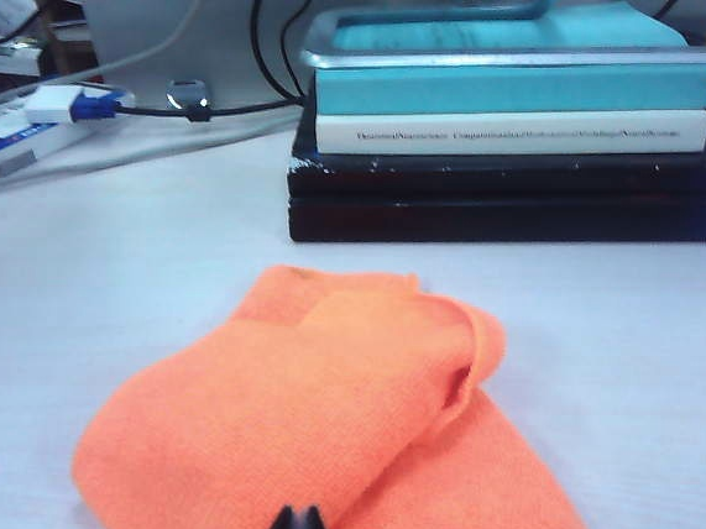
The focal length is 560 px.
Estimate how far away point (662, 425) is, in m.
0.25
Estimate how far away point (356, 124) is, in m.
0.37
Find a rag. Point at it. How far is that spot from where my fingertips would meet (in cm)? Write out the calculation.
Where the fingertips would meet: at (298, 513), depth ≈ 9.6 cm
Rag: at (333, 459), depth ≈ 19.1 cm
Ahead = object depth - fingertip depth = 19.1 - 9.6 = 9.5 cm
Right of the fingertips ≈ 0.3 cm
Down from the fingertips ≈ 1.9 cm
Straight-line distance = sqrt(ahead^2 + right^2 + down^2) = sqrt(9.5^2 + 0.3^2 + 1.9^2) = 9.7 cm
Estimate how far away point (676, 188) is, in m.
0.36
